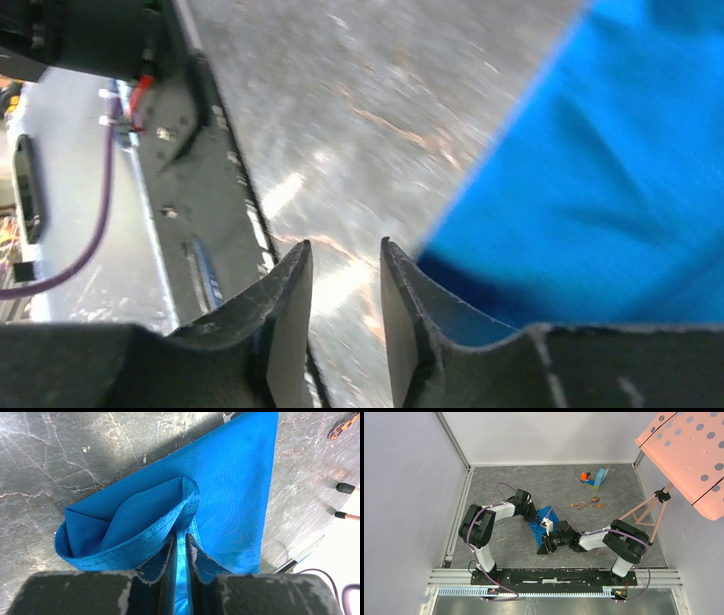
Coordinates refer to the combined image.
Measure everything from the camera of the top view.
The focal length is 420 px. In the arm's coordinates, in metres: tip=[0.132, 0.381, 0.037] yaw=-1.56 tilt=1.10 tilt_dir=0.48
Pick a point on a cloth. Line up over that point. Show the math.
Cloth: pixel (638, 144)
Where the gripper would land: (394, 246)
Gap right in the picture ≈ 0.086 m
Gap up in the picture ≈ 0.030 m
Picture right, in the arm's axes = (cos(yaw), sin(yaw)) = (cos(-1.56), sin(-1.56)) = (0.011, -1.000)
Picture up, in the arm's axes = (-sin(yaw), cos(yaw)) = (1.000, 0.011)
Move = gap right · picture right + gap up · picture up = 0.086 · (0.011, -1.000) + 0.030 · (1.000, 0.011) = (0.031, -0.086) m
New position = tip + move = (0.132, 0.381) + (0.031, -0.086) = (0.163, 0.295) m
Distance to move = √(0.031² + (-0.086)²) = 0.091 m
Lined up already (within 0.02 m)? 0.091 ≥ 0.02, so no
